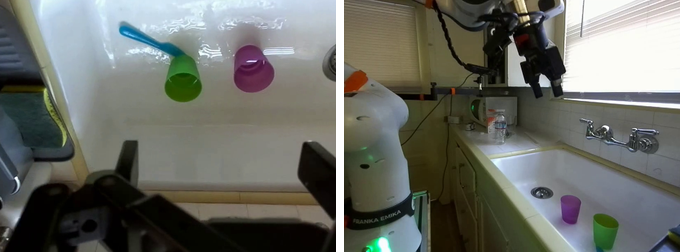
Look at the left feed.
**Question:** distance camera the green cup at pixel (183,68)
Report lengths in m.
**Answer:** The green cup at pixel (183,68) is at a depth of 0.615 m.

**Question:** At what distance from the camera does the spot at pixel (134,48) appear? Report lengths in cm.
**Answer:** Measured from the camera, the spot at pixel (134,48) is 65.8 cm away.

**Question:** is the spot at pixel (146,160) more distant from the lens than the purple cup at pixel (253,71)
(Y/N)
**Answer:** Y.

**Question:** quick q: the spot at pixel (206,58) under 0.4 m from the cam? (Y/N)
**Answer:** N.

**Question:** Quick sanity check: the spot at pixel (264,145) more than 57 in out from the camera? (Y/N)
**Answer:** N.

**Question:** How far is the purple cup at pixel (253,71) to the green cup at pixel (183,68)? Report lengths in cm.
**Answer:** The direct distance between the purple cup at pixel (253,71) and the green cup at pixel (183,68) works out to 13.7 cm.

